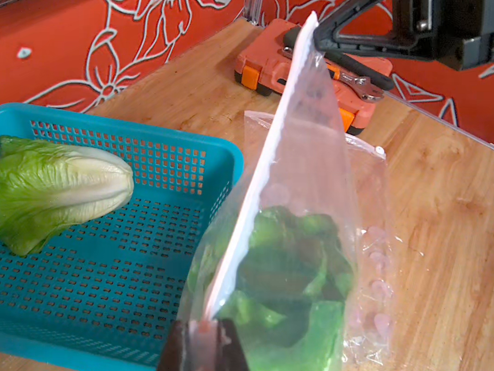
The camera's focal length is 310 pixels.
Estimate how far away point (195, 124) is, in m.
0.569
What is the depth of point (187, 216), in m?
0.455
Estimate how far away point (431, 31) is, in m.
0.213
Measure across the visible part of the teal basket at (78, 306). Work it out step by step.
Real size ≈ 26.6 cm
Edge pixels: (13, 354), (71, 112)
Size in pixels = √((71 - 13)² + (354 - 112)²) = 249 px
